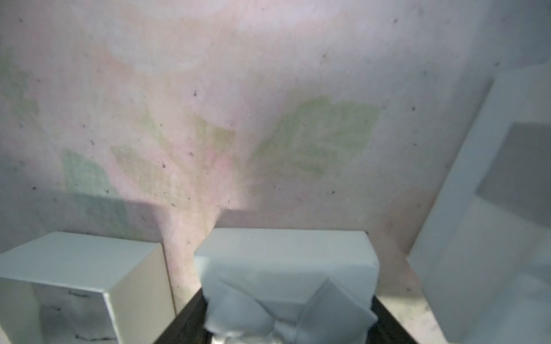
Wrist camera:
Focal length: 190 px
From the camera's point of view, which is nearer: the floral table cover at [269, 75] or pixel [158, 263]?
That's the floral table cover at [269, 75].
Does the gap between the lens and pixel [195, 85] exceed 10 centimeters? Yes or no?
no
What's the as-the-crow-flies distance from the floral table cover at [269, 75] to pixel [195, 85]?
Approximately 3.2 centimeters.
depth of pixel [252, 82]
Estimated at 7.7 centimeters.
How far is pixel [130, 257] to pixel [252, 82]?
About 10.0 centimeters, straight-line.
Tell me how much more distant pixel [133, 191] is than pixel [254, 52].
Pixel [133, 191] is 2.7 centimeters farther back.
